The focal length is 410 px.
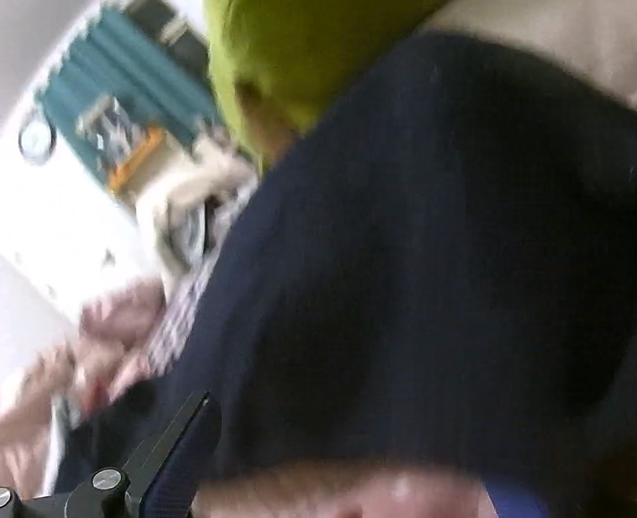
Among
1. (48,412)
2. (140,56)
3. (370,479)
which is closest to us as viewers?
(370,479)

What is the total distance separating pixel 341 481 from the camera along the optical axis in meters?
0.179

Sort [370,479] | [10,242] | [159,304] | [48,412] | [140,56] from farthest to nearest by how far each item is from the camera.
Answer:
[10,242], [140,56], [159,304], [48,412], [370,479]

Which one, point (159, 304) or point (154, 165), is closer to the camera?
point (159, 304)

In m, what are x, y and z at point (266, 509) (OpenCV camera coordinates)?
(-0.031, 0.140, 0.197)

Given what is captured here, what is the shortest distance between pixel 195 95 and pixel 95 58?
0.966m

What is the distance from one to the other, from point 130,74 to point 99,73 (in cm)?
29.2

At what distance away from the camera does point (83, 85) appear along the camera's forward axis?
2705mm

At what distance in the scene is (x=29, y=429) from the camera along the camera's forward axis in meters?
0.887

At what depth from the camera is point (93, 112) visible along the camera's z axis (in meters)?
2.649

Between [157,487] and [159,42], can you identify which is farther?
[159,42]

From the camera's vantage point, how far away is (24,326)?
2923 mm

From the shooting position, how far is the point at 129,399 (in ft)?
1.742

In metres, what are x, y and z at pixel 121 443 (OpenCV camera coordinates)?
(-0.289, 0.259, 0.498)

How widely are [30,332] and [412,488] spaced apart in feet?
12.649

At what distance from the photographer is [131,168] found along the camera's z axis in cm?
283.4

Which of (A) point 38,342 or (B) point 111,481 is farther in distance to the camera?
(A) point 38,342

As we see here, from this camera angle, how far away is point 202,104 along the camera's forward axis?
9.251 ft

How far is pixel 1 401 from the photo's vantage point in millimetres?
1136

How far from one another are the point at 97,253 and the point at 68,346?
2.280 m

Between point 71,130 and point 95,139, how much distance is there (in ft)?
0.996

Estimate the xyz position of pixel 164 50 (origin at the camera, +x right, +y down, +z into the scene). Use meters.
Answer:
(-1.237, -1.682, 2.797)

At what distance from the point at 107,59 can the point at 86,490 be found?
3.478 metres
